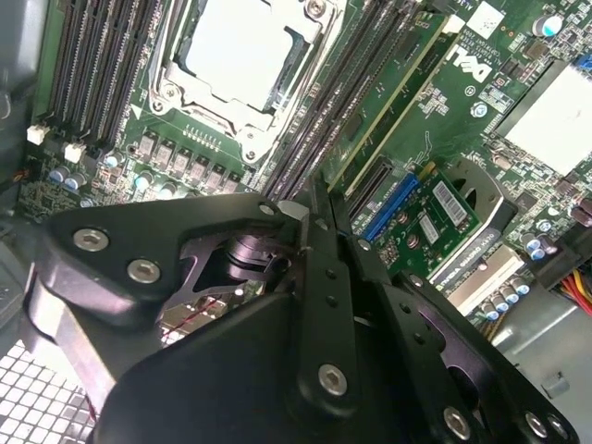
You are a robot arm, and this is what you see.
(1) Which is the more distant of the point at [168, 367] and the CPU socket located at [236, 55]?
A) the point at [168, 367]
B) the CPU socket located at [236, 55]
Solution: B)
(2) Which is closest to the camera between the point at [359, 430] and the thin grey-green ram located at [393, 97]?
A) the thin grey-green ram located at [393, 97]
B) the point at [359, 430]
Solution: B)
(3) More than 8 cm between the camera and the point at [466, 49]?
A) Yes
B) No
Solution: A)
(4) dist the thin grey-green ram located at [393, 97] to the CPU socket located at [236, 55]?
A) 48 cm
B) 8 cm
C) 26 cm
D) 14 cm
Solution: B)
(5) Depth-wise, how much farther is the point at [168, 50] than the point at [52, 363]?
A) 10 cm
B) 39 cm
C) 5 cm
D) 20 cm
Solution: A)
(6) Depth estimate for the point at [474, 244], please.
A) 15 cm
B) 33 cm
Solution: A)
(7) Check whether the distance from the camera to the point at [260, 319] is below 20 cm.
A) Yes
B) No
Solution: A)
